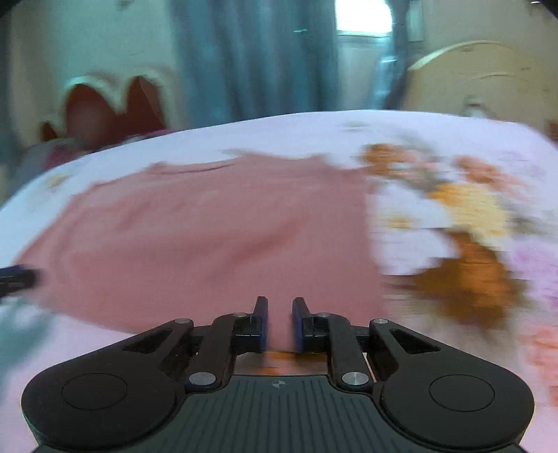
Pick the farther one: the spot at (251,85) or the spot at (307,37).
The spot at (251,85)
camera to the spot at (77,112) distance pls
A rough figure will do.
127 cm
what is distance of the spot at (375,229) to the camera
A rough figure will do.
25 cm
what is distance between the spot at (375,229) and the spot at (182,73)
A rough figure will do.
140 cm
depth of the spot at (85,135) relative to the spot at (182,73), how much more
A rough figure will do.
25 cm
